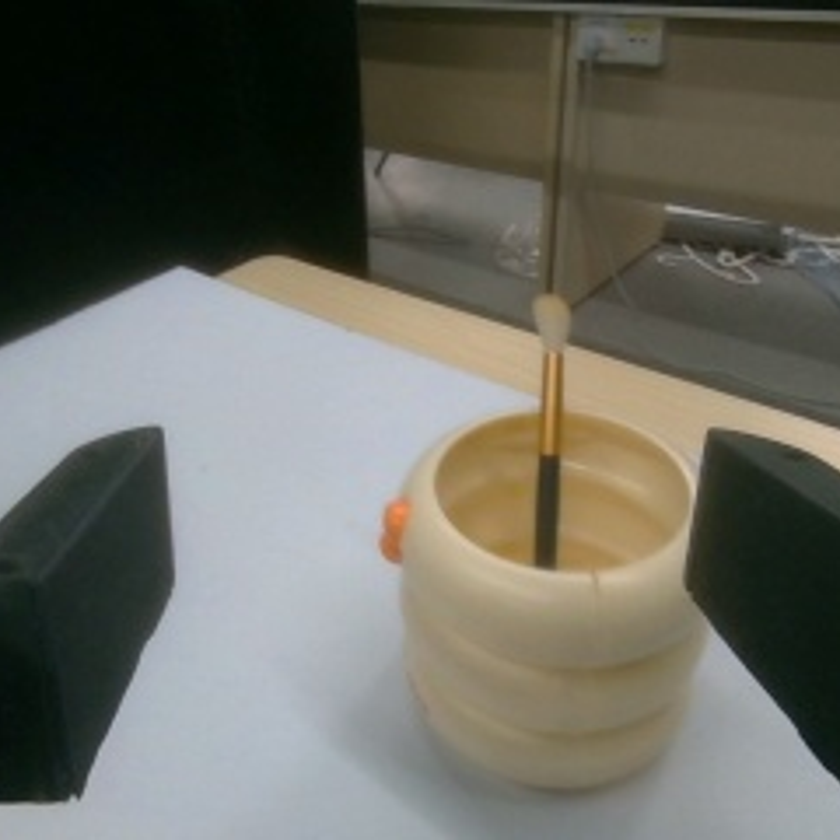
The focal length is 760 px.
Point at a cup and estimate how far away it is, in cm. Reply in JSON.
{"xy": [554, 652], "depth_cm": 21.0}
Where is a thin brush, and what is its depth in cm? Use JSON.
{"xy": [554, 313], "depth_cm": 26.1}
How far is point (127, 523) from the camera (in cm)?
8.4
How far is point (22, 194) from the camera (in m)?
0.927
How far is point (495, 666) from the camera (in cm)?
22.8
